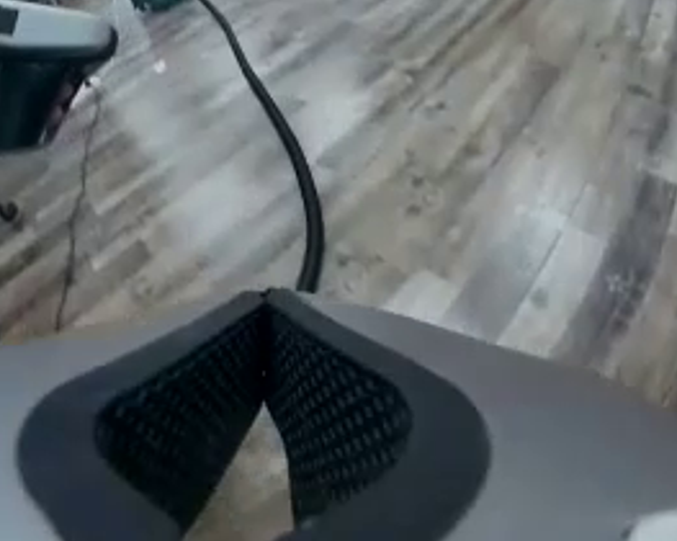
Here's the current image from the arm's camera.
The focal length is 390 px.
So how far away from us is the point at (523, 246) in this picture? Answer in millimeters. Around 793 millimetres.
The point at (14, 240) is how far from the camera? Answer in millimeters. Around 1095 millimetres.
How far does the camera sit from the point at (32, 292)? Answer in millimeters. Around 968 millimetres.
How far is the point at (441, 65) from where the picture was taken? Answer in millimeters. Around 1129 millimetres.
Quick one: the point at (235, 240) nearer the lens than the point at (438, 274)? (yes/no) No.
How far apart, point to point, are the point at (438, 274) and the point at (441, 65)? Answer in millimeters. Around 725 millimetres.
